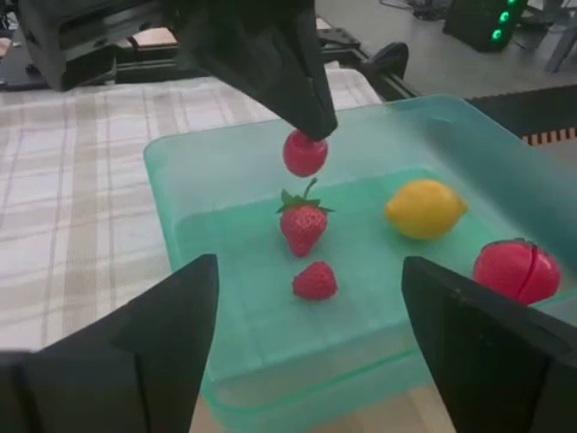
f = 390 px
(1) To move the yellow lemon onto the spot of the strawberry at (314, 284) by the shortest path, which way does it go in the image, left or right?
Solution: left
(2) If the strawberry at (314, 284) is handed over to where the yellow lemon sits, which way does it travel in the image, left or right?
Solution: right
